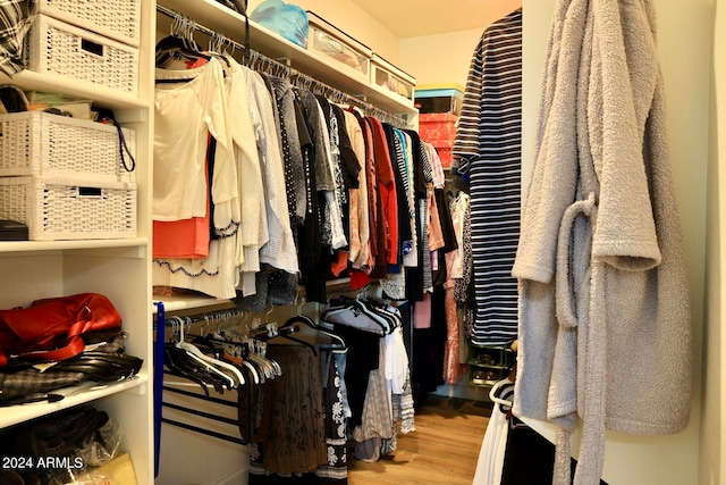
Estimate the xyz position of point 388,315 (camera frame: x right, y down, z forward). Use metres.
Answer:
(0.13, 0.38, 2.82)

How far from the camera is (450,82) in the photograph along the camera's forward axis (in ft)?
13.6

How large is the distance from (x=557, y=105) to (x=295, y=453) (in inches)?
74.9

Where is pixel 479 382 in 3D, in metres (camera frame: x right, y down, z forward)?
(0.79, 0.95, 3.68)

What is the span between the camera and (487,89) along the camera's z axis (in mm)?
1441

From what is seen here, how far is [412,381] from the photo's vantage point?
3.71 metres

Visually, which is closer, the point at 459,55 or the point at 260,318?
the point at 260,318

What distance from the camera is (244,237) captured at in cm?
170

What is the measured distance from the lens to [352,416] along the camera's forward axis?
2764 millimetres

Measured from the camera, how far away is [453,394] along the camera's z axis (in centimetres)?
416

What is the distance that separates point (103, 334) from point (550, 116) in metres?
1.24

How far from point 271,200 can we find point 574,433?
1110mm

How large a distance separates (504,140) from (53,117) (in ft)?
3.65

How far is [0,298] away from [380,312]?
1721 millimetres

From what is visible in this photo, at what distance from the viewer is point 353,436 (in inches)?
111

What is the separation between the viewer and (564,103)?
101 cm

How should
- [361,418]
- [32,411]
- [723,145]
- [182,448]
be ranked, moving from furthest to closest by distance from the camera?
[361,418], [182,448], [32,411], [723,145]

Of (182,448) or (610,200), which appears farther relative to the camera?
(182,448)

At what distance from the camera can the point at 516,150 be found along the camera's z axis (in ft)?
4.59

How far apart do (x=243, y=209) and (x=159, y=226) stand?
0.94 feet

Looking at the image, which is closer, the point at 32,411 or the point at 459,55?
the point at 32,411

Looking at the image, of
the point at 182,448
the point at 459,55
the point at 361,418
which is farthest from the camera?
the point at 459,55

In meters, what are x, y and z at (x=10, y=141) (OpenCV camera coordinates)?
(-0.84, -0.24, 1.30)
